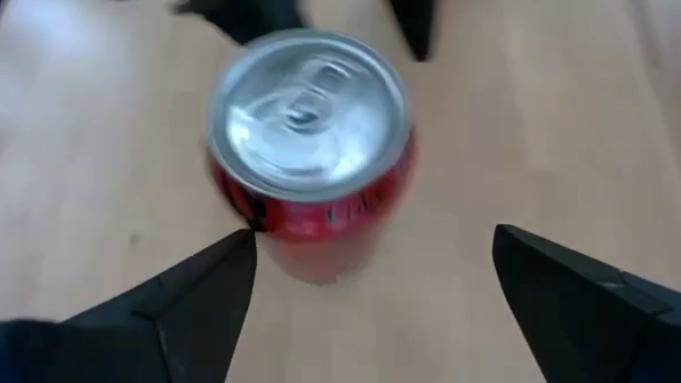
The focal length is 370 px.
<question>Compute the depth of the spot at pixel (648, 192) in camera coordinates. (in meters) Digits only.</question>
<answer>0.224</answer>
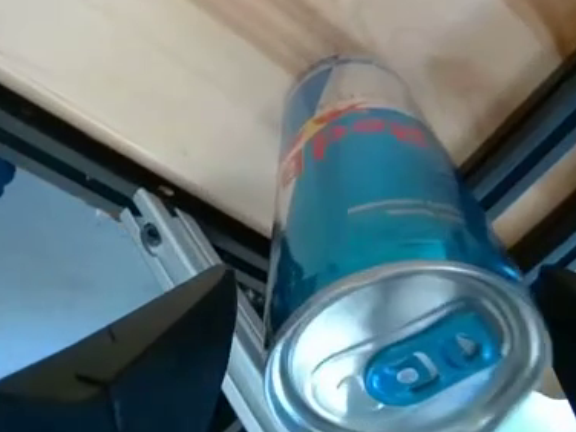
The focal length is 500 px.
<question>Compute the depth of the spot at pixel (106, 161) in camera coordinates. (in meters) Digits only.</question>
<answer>0.222</answer>
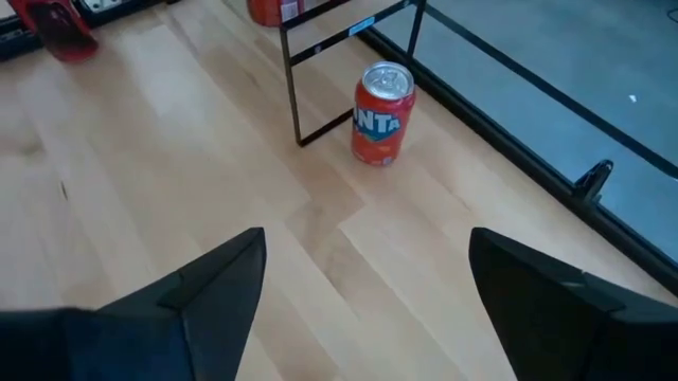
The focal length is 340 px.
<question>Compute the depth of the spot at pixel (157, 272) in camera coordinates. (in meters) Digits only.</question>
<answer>0.379</answer>
